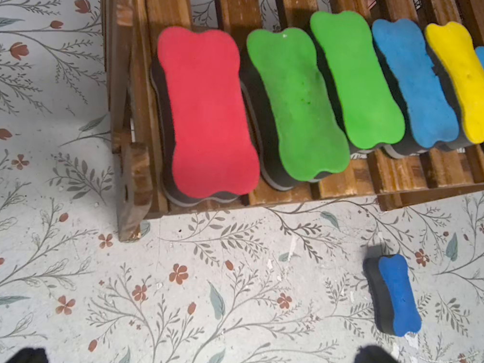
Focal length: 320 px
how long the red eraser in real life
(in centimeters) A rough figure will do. 7
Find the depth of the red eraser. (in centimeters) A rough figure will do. 13
